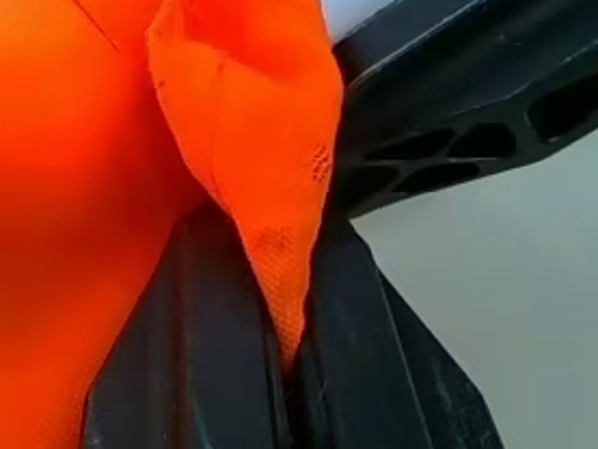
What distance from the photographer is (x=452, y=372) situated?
0.230 ft

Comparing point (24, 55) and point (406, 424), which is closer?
point (406, 424)

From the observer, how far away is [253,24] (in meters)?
0.090

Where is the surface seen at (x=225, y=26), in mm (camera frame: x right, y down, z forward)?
(-8, -21, 90)

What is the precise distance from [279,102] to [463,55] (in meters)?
0.020

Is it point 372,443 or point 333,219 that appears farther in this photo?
point 333,219

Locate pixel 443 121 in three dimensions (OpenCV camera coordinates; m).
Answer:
(0.014, -0.010, 0.087)

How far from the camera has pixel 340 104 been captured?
0.086 m

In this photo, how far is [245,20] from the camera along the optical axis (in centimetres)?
9.0

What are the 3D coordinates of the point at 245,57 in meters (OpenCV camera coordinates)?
(-0.006, -0.017, 0.088)

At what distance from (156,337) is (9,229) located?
3.0 cm

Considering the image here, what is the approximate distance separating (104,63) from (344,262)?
1.56 inches

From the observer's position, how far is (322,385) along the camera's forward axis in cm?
6.6

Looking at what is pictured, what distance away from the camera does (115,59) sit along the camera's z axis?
9.8 cm

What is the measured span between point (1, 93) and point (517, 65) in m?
0.056

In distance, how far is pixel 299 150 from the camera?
0.262ft

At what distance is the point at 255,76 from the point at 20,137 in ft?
0.094

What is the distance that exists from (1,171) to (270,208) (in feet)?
0.112

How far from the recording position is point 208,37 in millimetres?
90

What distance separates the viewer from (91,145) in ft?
0.312

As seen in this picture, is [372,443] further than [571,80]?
No
